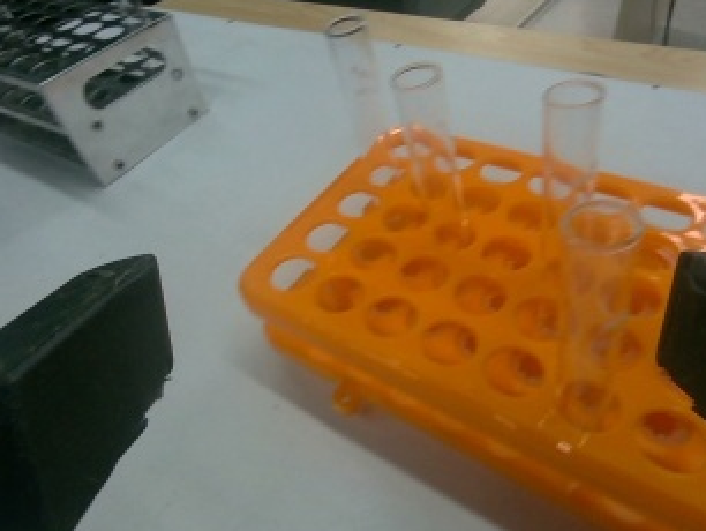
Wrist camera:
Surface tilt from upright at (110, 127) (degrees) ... 1
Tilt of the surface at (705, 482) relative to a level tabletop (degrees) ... 3
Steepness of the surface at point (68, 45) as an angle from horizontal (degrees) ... 1
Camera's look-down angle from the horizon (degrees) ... 46
